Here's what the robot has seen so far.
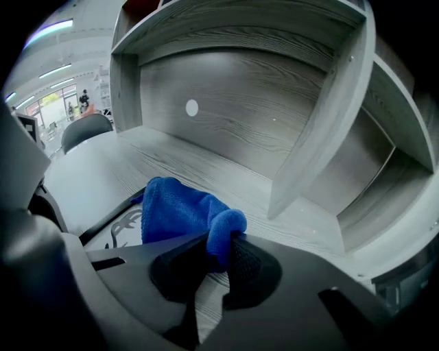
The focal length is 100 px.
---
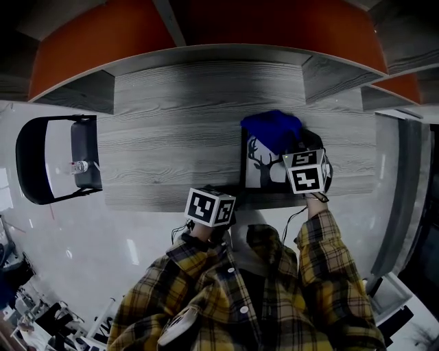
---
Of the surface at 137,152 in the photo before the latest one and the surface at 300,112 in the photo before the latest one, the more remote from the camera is the surface at 137,152 in the photo before the latest one.
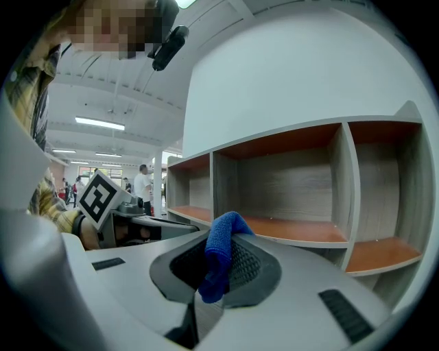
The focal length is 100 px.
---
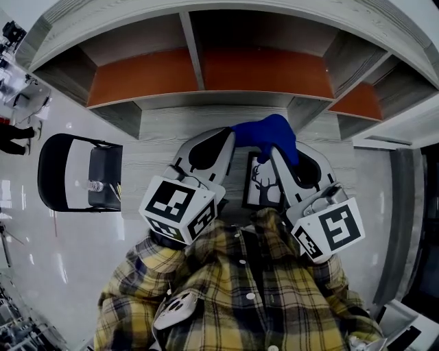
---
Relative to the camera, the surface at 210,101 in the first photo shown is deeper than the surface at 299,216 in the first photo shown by 4.7 cm.
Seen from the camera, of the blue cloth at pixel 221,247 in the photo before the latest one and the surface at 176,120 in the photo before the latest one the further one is the surface at 176,120 in the photo before the latest one.
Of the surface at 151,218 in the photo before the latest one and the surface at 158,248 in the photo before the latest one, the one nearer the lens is the surface at 158,248 in the photo before the latest one.
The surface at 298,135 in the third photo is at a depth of 17.7 cm.
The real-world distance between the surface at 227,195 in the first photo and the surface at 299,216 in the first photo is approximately 16.8 cm.
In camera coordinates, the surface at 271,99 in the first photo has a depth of 17.3 cm.
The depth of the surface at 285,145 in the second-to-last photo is 23.5 cm.
